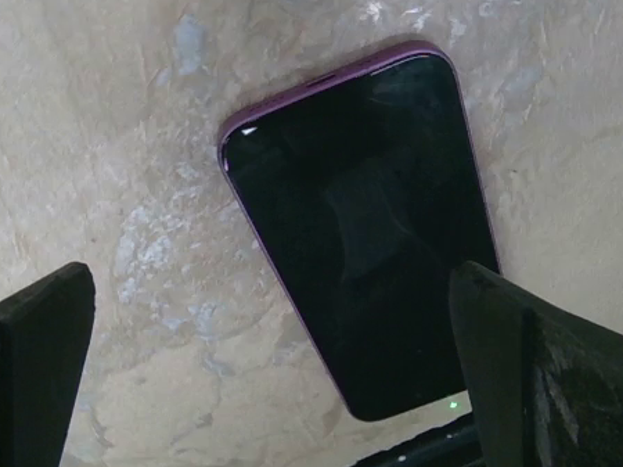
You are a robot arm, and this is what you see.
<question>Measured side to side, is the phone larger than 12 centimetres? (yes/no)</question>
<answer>No.</answer>
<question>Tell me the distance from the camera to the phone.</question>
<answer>Approx. 17.6 centimetres.</answer>
